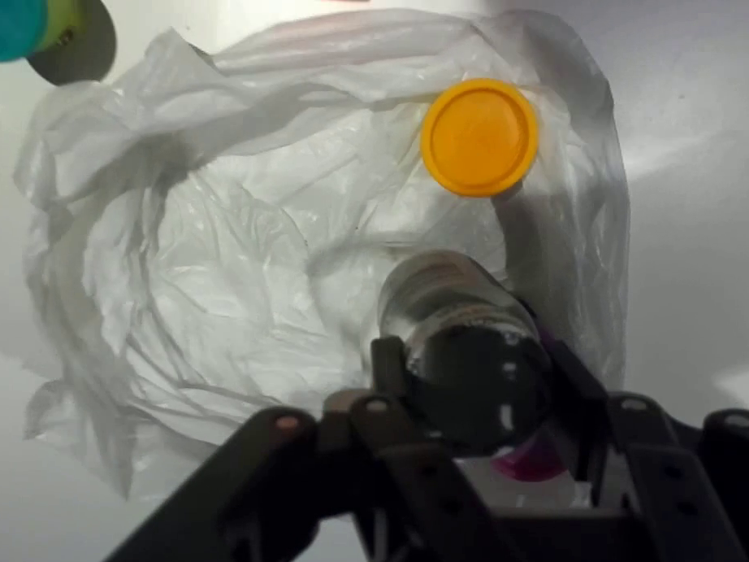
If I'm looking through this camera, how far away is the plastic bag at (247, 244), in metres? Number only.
0.340
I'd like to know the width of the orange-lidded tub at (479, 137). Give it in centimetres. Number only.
5.1
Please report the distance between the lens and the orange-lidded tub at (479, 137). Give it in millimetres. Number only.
266
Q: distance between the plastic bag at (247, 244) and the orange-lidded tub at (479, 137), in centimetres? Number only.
14.5
